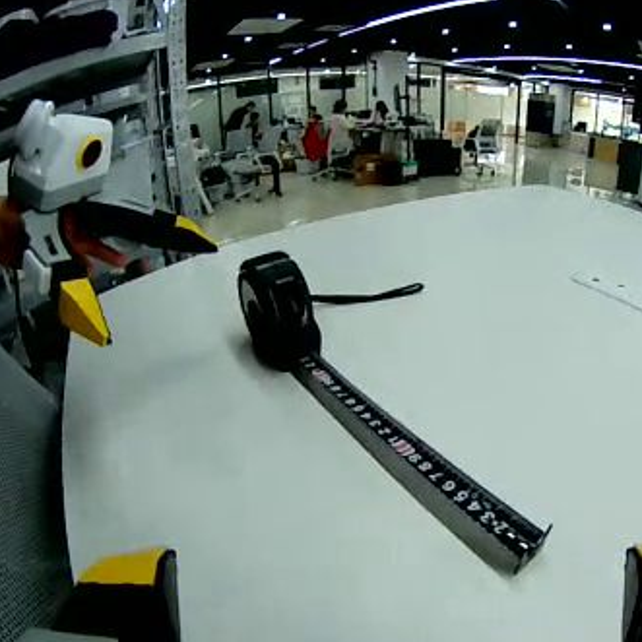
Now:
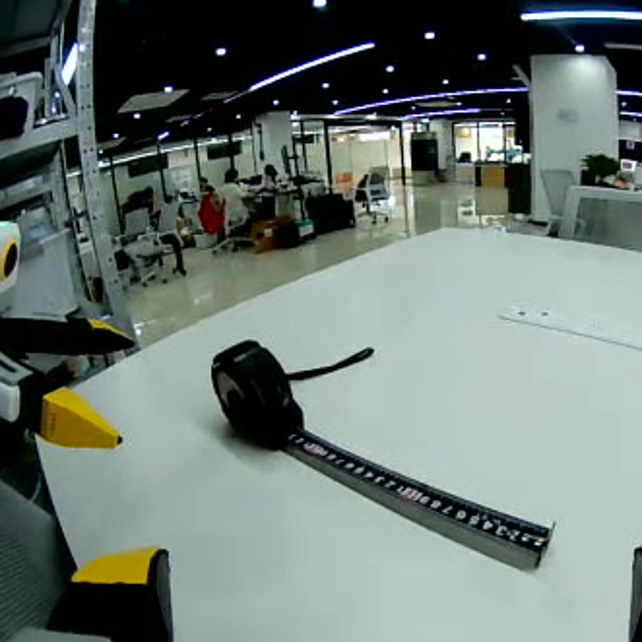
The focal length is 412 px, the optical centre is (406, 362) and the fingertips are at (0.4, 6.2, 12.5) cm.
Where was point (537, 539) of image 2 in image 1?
[526, 542]
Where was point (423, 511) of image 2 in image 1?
[409, 470]
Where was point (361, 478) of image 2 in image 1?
[358, 417]
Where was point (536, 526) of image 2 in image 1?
[529, 525]
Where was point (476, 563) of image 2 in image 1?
[446, 549]
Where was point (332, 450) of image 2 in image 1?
[338, 382]
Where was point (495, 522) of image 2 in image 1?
[484, 505]
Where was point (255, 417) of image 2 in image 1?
[268, 332]
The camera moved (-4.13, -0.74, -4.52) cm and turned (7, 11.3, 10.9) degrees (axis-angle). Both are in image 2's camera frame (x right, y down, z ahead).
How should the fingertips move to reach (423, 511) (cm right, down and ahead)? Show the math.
Same point in image 1: (409, 470)
Lens distortion: small
Without the rotation = (409, 470) rotated by (-7, -11.3, -10.9) degrees = (352, 533)
Shift in x = 352 - 423 = -71 px
Pixels from centre = 352 - 406 = -54 px
Depth = (focal length * move right - pixels from centre * move ahead) / shift = (412 * (-4.13) - (-54) * (-4.52)) / (-71) = (-1701.56 - 244.08) / (-71) = -1945.64 / (-71) = 27.4 cm
Right of the camera ~ 1.2 cm
Down from the camera ~ 10.3 cm
Offset = (right, down, depth) - fingertips = (1.2, 10.3, 27.4) - (0.4, 6.2, 12.5) = (0.8, 4.1, 14.9) cm
Between the fingers? no
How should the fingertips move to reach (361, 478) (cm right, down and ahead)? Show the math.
Same point in image 1: (358, 417)
Lens distortion: small
Without the rotation = (358, 417) rotated by (-7, -11.3, -10.9) degrees = (288, 489)
Shift in x = 288 - 361 = -73 px
Pixels from centre = 288 - 406 = -118 px
Depth = (focal length * move right - pixels from centre * move ahead) / shift = (412 * (-4.13) - (-118) * (-4.52)) / (-73) = (-1701.56 - 533.36) / (-73) = -2234.92 / (-73) = 30.6 cm
Right of the camera ~ -3.4 cm
Down from the camera ~ 8.8 cm
Offset = (right, down, depth) - fingertips = (-3.4, 8.8, 30.6) - (0.4, 6.2, 12.5) = (-3.8, 2.6, 18.1) cm
Between the fingers? no
